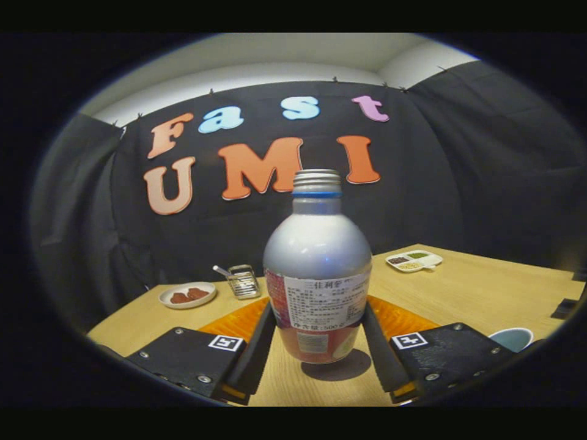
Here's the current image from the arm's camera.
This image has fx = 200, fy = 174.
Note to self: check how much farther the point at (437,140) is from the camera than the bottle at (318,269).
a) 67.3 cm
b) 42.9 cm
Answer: a)
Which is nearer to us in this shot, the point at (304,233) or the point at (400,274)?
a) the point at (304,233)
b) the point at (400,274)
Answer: a)
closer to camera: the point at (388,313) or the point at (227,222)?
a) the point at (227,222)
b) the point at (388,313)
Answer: b)
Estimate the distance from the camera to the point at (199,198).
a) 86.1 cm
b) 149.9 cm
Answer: a)
